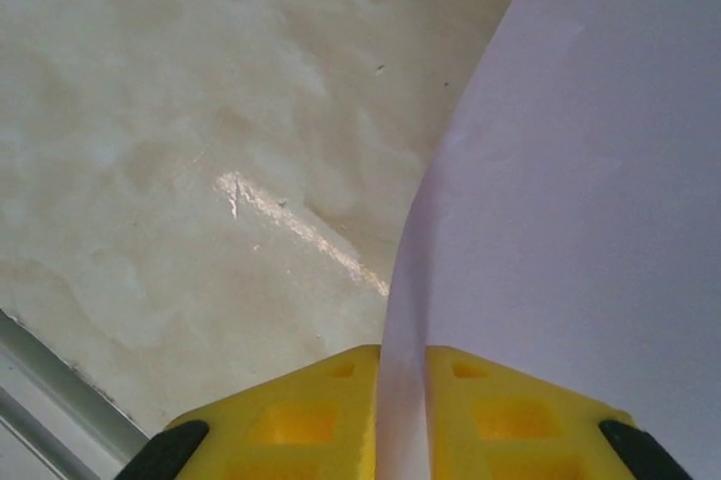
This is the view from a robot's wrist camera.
1. Is the thin pale lilac paper sheet @ [604, 241] left or right of the robot hand?
Hmm, right.
2. 1 centimetre forward along the gripper axis — would that still leave it short of the thin pale lilac paper sheet @ [604, 241]? Return a boolean.
True
